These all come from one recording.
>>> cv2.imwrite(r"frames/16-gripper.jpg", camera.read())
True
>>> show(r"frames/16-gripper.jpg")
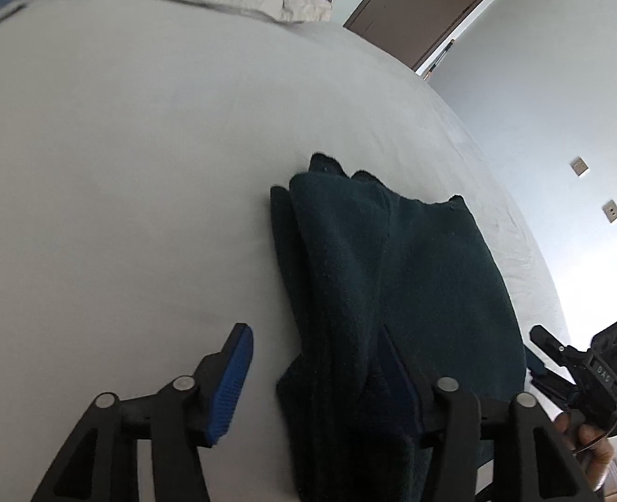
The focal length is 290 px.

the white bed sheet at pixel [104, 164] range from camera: 6.6 in.
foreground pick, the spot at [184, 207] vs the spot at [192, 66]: The spot at [184, 207].
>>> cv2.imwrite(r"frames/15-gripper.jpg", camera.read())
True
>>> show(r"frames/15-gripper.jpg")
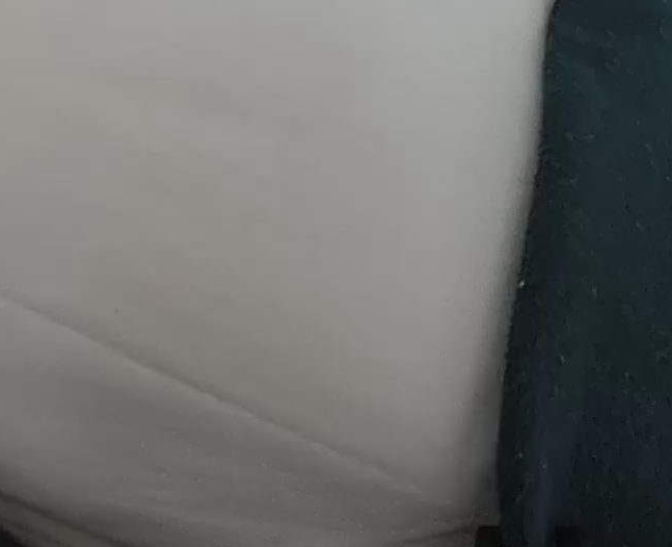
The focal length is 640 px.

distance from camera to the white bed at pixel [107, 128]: 5.3 in.
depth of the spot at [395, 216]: 5.5 in.
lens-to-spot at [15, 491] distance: 4.2 in.
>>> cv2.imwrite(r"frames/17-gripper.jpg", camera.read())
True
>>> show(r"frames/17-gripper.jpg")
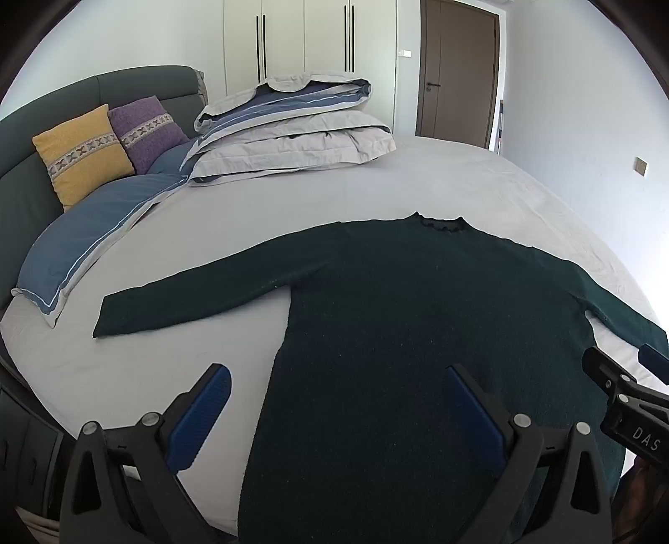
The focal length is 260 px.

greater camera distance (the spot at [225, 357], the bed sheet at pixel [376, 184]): The bed sheet at pixel [376, 184].
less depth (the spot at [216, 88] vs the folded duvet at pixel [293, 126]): The folded duvet at pixel [293, 126].
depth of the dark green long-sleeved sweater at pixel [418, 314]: 12.3 in.
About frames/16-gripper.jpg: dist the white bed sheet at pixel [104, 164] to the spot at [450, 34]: 128.9 in.
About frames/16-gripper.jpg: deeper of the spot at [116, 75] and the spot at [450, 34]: The spot at [450, 34].
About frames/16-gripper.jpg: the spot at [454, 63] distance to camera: 80.6 in.
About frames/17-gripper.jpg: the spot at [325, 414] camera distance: 8.8 in.
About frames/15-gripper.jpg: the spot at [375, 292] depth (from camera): 5.1 in.
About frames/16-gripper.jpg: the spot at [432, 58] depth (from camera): 89.7 in.
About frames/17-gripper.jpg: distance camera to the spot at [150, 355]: 10.7 in.
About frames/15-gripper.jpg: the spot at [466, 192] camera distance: 5.8 in.
